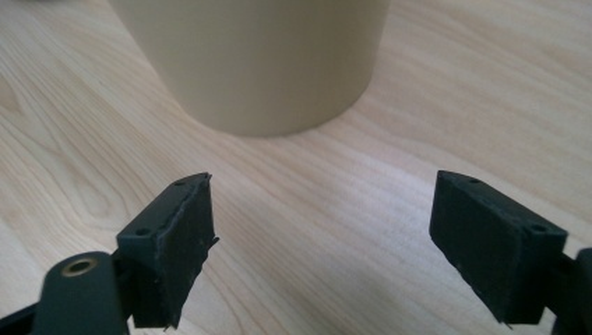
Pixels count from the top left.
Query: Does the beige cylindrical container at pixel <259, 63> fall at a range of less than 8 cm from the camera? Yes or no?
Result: No
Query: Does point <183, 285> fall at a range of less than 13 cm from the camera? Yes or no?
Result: Yes
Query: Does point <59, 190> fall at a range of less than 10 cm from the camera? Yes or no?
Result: No
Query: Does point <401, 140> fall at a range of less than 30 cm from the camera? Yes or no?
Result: Yes
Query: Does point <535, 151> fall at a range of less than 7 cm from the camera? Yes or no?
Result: No
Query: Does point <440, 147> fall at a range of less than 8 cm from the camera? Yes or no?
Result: No
